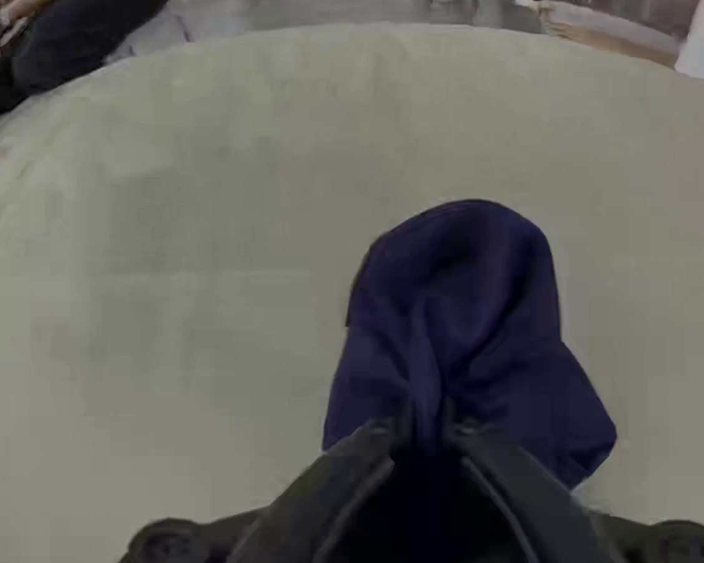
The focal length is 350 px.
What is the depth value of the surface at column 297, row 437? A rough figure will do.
Approximately 13 cm.
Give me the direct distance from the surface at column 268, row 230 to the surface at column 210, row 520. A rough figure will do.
Approximately 13 cm.
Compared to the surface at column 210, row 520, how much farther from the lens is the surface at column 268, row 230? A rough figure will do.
Approximately 6 cm.
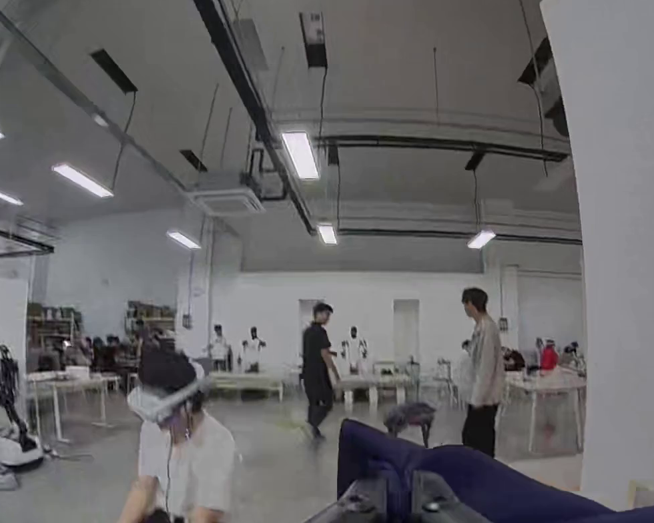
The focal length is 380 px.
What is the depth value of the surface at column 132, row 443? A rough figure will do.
Approximately 401 cm.
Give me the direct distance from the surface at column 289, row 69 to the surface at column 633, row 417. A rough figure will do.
Approximately 616 cm.
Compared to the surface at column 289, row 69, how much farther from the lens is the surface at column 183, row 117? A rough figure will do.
Approximately 115 cm.
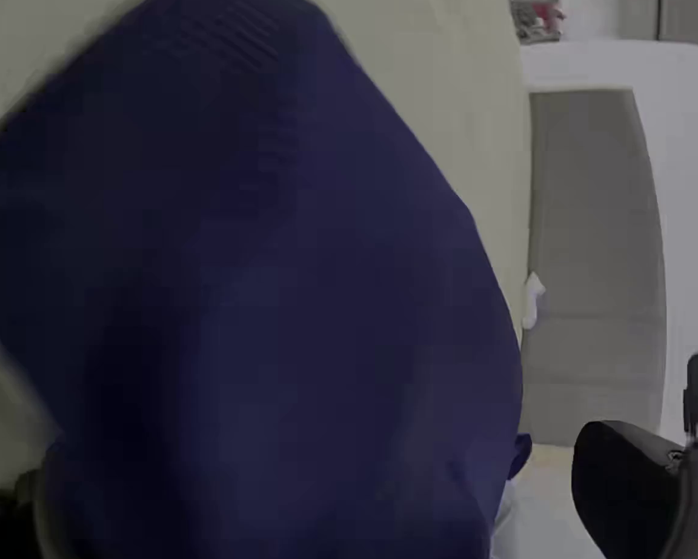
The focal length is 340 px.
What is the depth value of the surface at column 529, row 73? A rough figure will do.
Approximately 111 cm.
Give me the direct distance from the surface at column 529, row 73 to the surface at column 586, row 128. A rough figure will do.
Approximately 50 cm.
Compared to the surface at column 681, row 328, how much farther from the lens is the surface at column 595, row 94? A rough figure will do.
Approximately 24 cm.
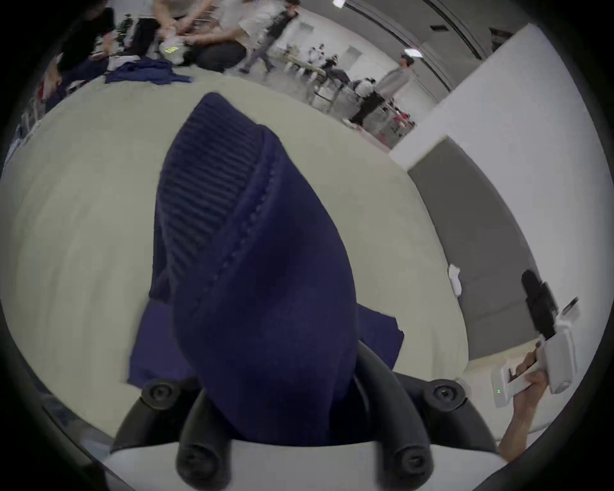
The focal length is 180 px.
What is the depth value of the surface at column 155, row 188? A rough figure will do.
Approximately 20 cm.
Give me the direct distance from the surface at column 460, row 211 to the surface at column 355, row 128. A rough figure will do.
Approximately 285 cm.
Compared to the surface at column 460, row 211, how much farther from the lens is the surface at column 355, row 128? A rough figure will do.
Approximately 209 cm.
